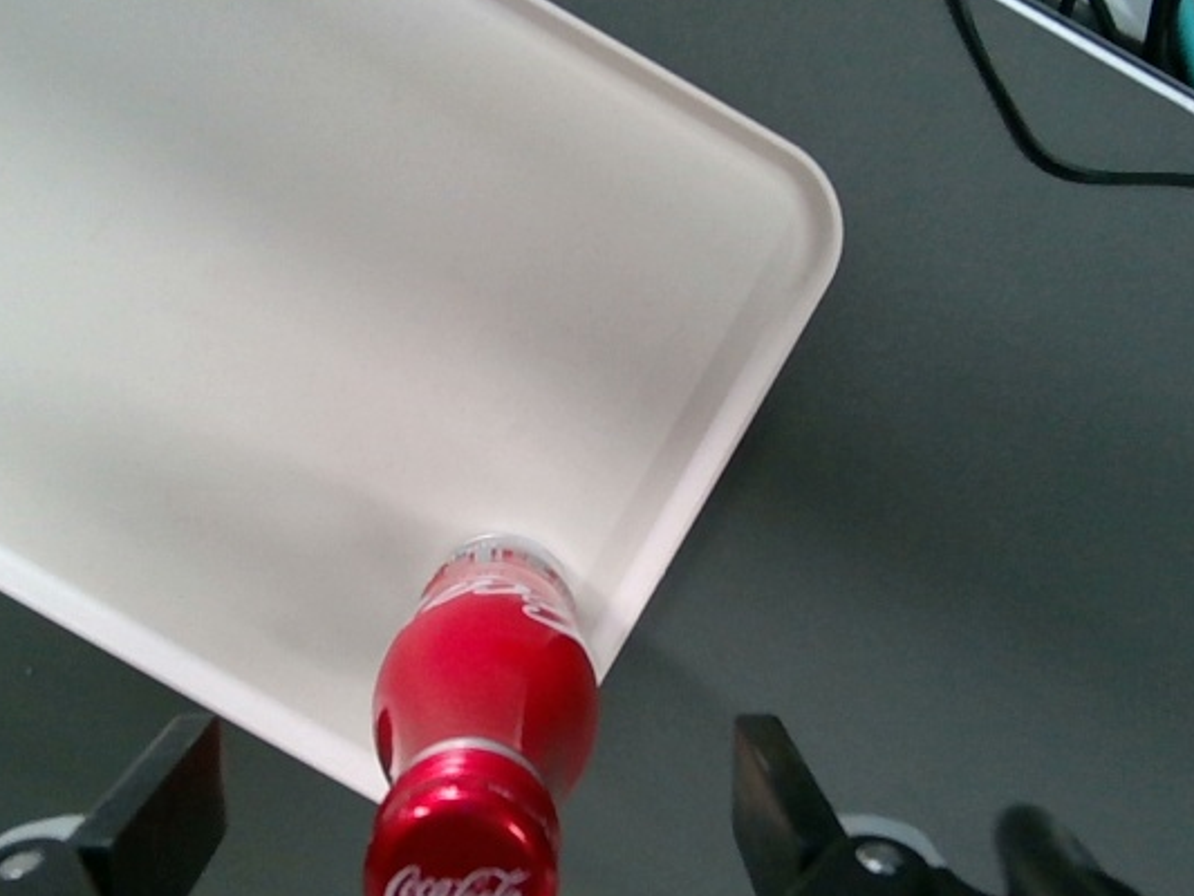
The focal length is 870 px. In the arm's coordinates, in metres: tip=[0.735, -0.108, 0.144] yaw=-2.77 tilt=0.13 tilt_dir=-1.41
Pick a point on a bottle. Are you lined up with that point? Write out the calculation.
Bottle: pixel (487, 684)
Going straight down, the gripper lands at: (469, 729)
Error right in the image ~ 0.003 m
Error up in the image ~ 0.003 m
Image right, in the arm's axes = (cos(yaw), sin(yaw)) = (cos(-2.77), sin(-2.77)) = (-0.932, -0.363)
Image up, in the arm's axes = (-sin(yaw), cos(yaw)) = (0.363, -0.932)
Move = error right * image right + error up * image up = 0.003 * (-0.932, -0.363) + 0.003 * (0.363, -0.932) = (-0.002, -0.004) m
New position = tip + move = (0.735, -0.108) + (-0.002, -0.004) = (0.733, -0.112) m
Distance to move = sqrt((-0.002)**2 + (-0.004)**2) = 0.004 m
Lined up (within 0.02 m)? 0.004 < 0.02, so yes
